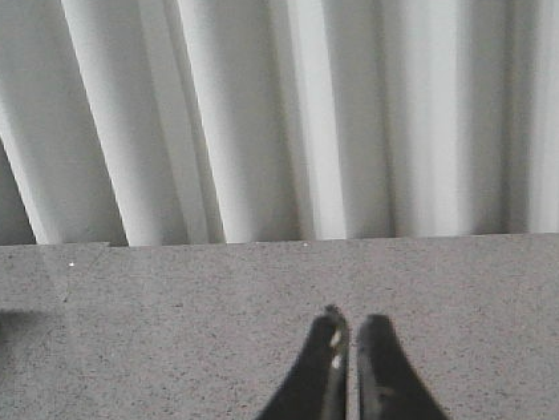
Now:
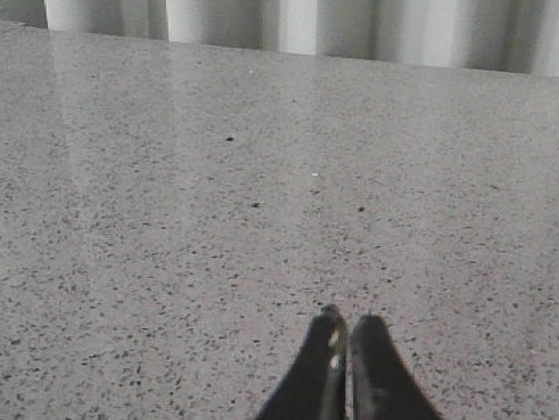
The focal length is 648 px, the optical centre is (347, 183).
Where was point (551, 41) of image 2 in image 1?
[540, 204]
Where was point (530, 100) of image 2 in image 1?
[527, 270]
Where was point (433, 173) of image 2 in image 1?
[454, 383]
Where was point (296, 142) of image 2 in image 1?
hidden
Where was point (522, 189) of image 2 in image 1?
[525, 391]
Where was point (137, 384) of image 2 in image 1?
out of view
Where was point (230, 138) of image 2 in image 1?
hidden
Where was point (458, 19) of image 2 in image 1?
[459, 198]
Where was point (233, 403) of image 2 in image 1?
out of view
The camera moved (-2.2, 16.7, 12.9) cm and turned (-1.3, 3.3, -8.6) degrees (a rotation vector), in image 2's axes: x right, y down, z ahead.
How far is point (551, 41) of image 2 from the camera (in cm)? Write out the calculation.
Same point in image 1: (540, 204)
Lens distortion: small
Without the rotation = (540, 204) rotated by (1.3, -3.3, 8.6) degrees = (496, 215)
Shift in y = 215 - 41 = 174 px
Pixels from centre = 215 - 183 = 32 px
Depth = (focal length * move down - pixels from centre * move ahead) / shift = (648 * 16.7 - 32 * 12.9) / 174 = (10821.6 - 412.8) / 174 = 10408.8 / 174 = 59.8 cm
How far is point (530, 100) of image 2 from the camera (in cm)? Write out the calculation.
Same point in image 1: (527, 270)
Lens distortion: small
Without the rotation = (527, 270) rotated by (1.3, -3.3, 8.6) degrees = (473, 277)
Shift in y = 277 - 100 = 177 px
Pixels from centre = 277 - 183 = 94 px
Depth = (focal length * move down - pixels from centre * move ahead) / shift = (648 * 16.7 - 94 * 12.9) / 177 = (10821.6 - 1212.6) / 177 = 9609 / 177 = 54.3 cm
